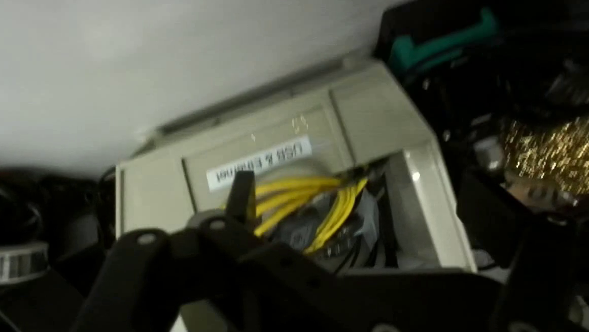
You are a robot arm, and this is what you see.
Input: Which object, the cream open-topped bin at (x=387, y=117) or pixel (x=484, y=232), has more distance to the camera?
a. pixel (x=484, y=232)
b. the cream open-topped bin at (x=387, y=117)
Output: b
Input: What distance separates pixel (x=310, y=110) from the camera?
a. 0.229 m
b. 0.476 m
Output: a
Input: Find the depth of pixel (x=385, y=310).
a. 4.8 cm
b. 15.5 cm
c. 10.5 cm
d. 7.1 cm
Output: d
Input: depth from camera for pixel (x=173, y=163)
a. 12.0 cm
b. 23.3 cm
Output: b
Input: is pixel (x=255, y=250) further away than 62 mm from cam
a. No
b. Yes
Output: b
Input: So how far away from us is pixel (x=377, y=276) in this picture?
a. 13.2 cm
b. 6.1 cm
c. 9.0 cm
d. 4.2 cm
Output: c
